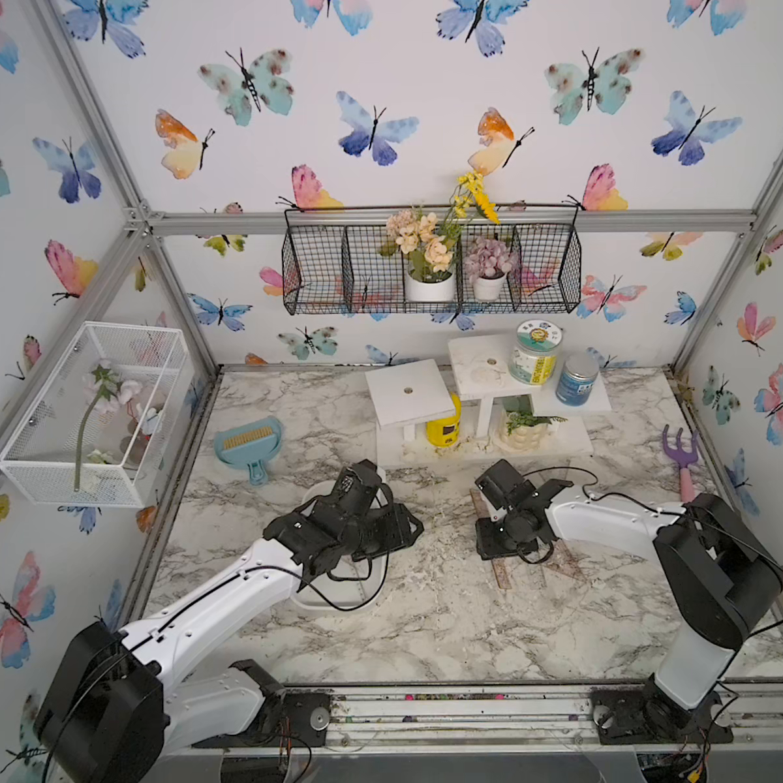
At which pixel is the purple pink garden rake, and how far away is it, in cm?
(676, 451), 108.1 cm
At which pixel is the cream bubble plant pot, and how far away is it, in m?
(524, 431), 1.002 m
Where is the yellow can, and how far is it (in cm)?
(443, 432), 102.1 cm
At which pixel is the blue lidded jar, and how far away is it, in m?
(579, 372), 0.894 m
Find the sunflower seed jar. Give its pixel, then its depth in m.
(534, 363), 0.846 m
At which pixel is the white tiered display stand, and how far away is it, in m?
(475, 412), 1.030 m
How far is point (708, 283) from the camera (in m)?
1.085
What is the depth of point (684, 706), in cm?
62.6
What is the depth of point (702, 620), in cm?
49.2
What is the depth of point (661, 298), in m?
1.120
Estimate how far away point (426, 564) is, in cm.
91.8
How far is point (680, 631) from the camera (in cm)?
57.0
